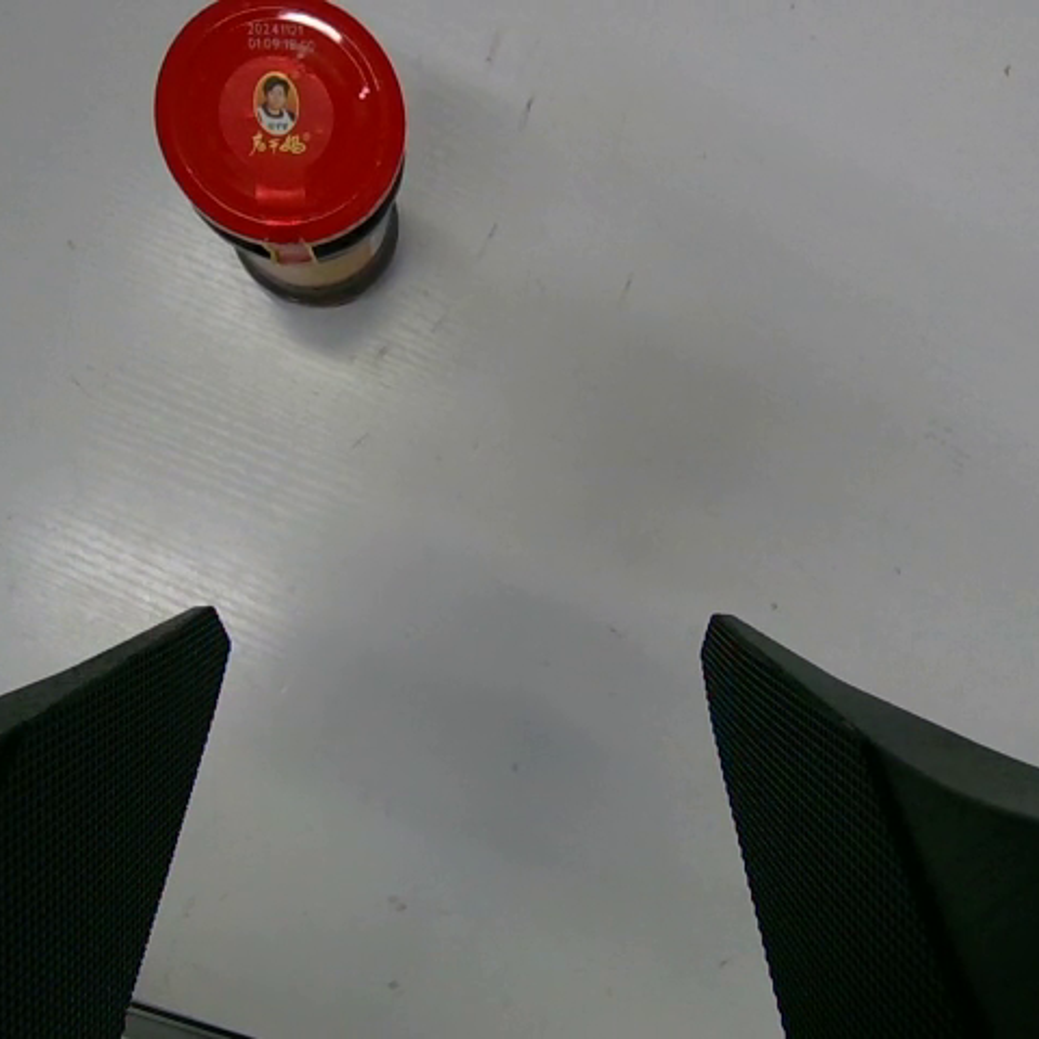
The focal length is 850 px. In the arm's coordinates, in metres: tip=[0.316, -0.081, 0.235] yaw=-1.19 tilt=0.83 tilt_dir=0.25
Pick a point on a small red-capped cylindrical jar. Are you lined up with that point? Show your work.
Small red-capped cylindrical jar: at (275, 98)
Spot straight below the gripper: (412, 532)
Offset right in the picture ≈ -0.042 m
Offset up in the picture ≈ 0.124 m
Picture right, in the arm's axes = (cos(yaw), sin(yaw)) = (cos(-1.19), sin(-1.19)) = (0.372, -0.928)
Picture up, in the arm's axes = (-sin(yaw), cos(yaw)) = (0.928, 0.372)
Move = offset right × picture right + offset up × picture up = -0.042 × (0.372, -0.928) + 0.124 × (0.928, 0.372) = (0.099, 0.085) m
Goal = tip + move = (0.316, -0.081) + (0.099, 0.085) = (0.415, 0.004) m
Length of the move = √(0.099² + 0.085²) = 0.130 m
Lined up (within 0.02 m)? 0.130 ≥ 0.02, so no
